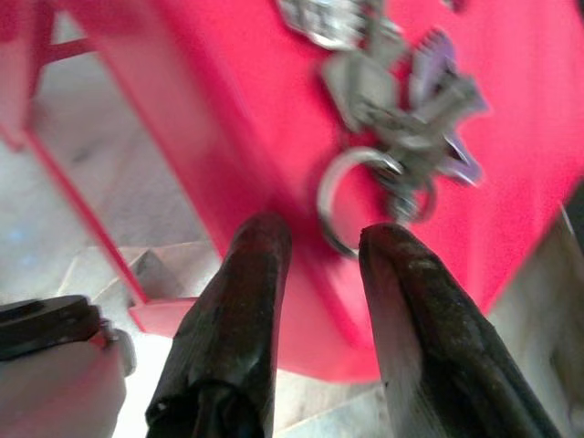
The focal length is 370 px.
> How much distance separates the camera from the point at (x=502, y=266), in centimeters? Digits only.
15
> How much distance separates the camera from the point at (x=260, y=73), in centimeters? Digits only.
10
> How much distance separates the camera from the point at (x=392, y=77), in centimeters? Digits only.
12
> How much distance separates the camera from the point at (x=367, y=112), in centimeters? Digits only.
11
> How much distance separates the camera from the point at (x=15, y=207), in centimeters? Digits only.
46
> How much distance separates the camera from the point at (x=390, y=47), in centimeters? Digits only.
12
